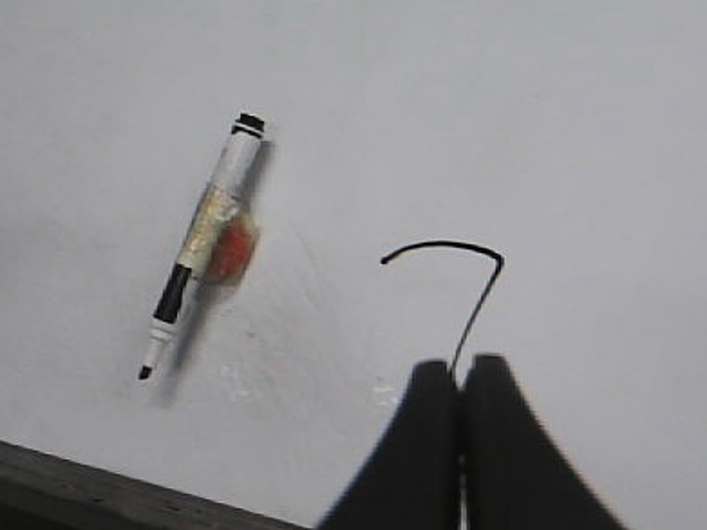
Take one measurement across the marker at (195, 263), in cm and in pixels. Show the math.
Real span ≈ 13.5 cm
Edges: (146, 379), (258, 120)
Span in pixels = √((258 − 146)² + (379 − 120)²) = 282 px
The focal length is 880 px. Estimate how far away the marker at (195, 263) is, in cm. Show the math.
Depth = focal length × real span ÷ span in pixels = 880 × 13.5 ÷ 282 = 42.1 cm
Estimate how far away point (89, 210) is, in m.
0.50
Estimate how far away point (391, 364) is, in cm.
39.1
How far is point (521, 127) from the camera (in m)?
0.39
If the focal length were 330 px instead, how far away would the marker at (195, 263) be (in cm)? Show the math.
Depth = focal length × real span ÷ span in pixels = 330 × 13.5 ÷ 282 = 15.8 cm
